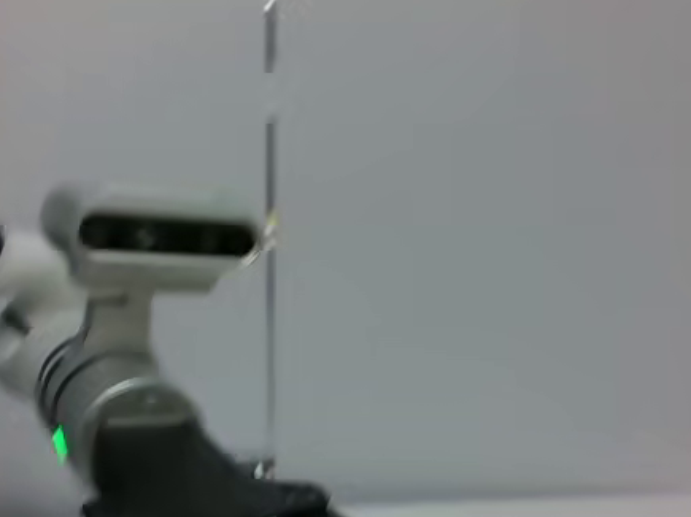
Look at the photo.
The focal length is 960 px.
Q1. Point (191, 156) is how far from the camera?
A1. 0.784 m

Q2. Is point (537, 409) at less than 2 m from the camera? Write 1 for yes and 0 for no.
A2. 1

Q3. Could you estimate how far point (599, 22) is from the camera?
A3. 0.787 m

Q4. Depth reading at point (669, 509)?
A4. 0.760 m

